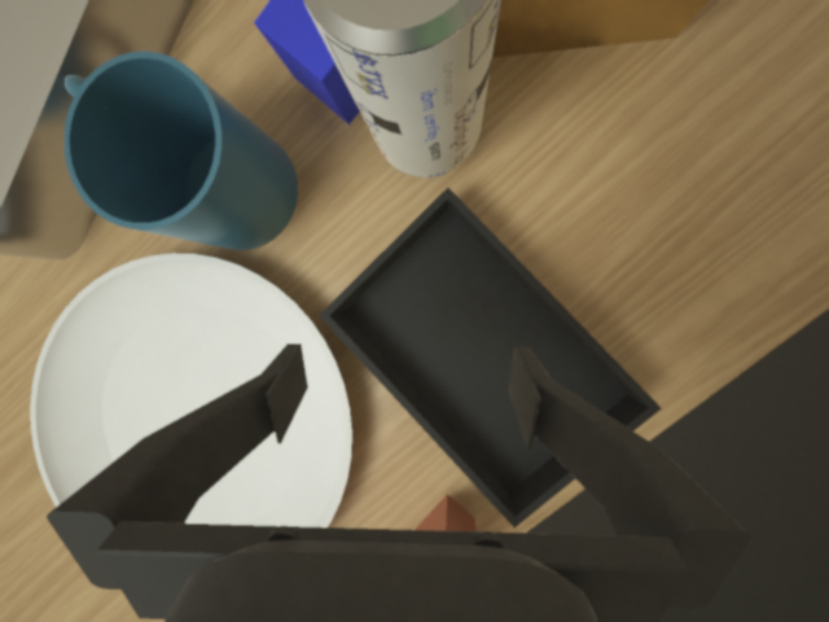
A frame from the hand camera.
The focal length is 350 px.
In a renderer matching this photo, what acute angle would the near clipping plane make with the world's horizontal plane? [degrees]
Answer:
7
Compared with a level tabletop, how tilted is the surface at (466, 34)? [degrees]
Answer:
90
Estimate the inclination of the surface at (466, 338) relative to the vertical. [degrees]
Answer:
90
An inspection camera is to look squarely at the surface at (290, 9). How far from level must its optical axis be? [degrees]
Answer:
90
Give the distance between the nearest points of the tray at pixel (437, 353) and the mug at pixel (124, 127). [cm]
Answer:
6.3
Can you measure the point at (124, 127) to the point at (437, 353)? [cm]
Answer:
21.3
